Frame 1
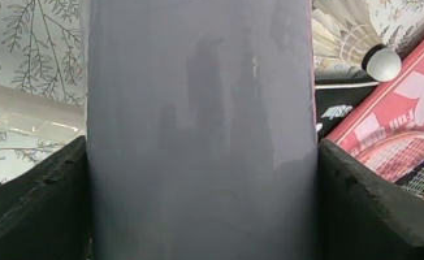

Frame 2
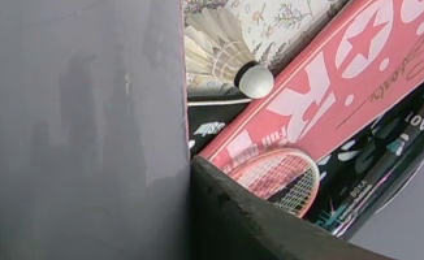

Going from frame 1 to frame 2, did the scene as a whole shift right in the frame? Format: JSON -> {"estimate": "no"}
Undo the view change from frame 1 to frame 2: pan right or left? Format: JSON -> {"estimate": "left"}
